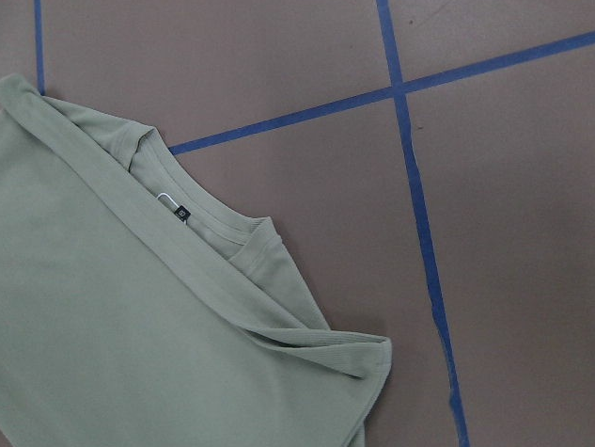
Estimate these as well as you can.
the point at (567, 395) depth value ... 30.8 centimetres
the point at (38, 129) distance from the point at (90, 341) ... 25.0 centimetres
the point at (461, 75) depth ... 35.7 centimetres
3D distance between the point at (322, 199) and the point at (461, 75) ... 15.3 centimetres
depth separation the point at (322, 199) to the point at (38, 129) ... 11.4 centimetres
real distance the point at (91, 370) to the point at (567, 395) ... 41.8 centimetres
